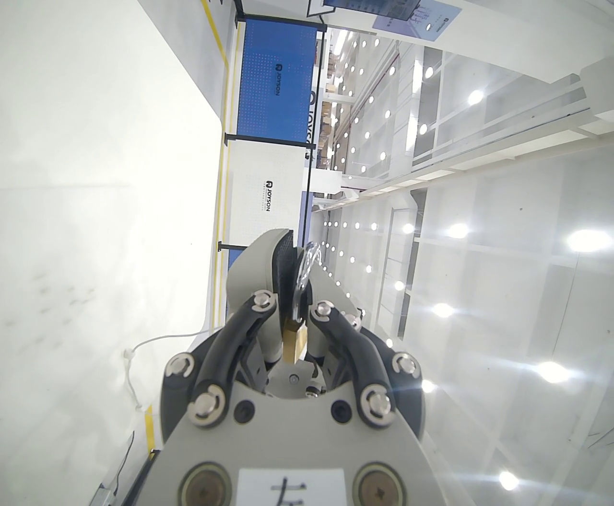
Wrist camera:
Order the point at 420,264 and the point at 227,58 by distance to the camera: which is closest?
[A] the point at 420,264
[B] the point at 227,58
[B] the point at 227,58
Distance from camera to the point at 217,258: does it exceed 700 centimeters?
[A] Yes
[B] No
[B] No
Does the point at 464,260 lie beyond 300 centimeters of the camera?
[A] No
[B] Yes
[B] Yes
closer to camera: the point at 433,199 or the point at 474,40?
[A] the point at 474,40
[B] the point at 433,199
[A] the point at 474,40
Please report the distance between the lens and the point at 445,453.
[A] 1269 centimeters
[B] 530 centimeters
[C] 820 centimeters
[B] 530 centimeters
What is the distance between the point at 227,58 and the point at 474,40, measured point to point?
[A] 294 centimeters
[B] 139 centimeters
[A] 294 centimeters
